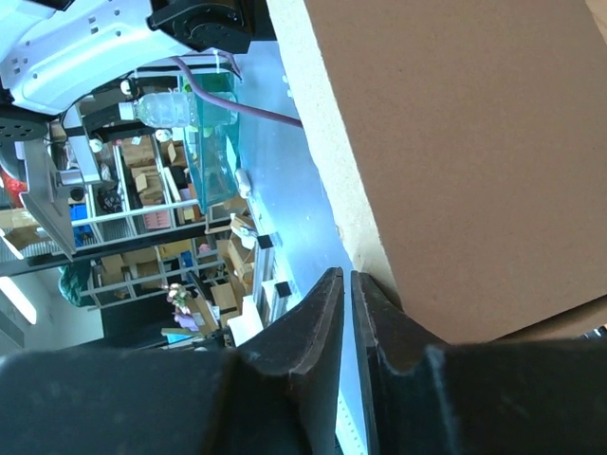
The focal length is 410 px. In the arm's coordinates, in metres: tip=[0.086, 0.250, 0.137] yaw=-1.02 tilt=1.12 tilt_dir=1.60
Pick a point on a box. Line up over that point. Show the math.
Box: at (512, 222)
Spot straight below the gripper: (574, 207)
Offset right in the image ≈ 0.030 m (measured in the arm's xy plane; from this camera angle, the point appears left of the landing spot)
Offset up in the image ≈ 0.020 m (measured in the arm's xy plane; from this camera angle, the point appears below the landing spot)
Image right, in the arm's axes = (cos(yaw), sin(yaw)) = (cos(-1.02), sin(-1.02)) = (0.523, -0.852)
Image up, in the arm's axes = (-sin(yaw), cos(yaw)) = (0.852, 0.523)
Move = offset right * image right + offset up * image up = 0.030 * (0.523, -0.852) + 0.020 * (0.852, 0.523) = (0.033, -0.015) m
Goal = tip + move = (0.086, 0.250) + (0.033, -0.015) = (0.119, 0.235) m
Length of the move = sqrt(0.033^2 + (-0.015)^2) = 0.036 m
Already lined up (within 0.02 m)? 0.036 >= 0.02, so no
